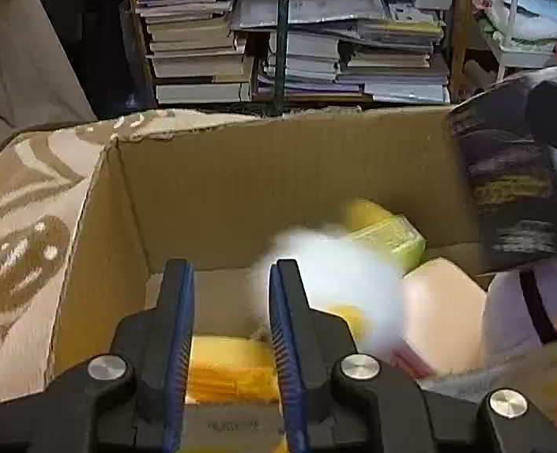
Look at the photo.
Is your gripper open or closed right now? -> It's open.
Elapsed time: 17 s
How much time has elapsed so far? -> 17 seconds
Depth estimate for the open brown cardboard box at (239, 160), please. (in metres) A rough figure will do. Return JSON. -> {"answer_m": 0.25}
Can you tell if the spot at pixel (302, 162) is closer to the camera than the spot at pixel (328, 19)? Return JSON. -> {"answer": true}
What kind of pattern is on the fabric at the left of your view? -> Brown and cream shapes
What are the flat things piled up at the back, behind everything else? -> They are stacks of books and papers.
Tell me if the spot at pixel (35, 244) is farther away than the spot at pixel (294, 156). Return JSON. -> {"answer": true}
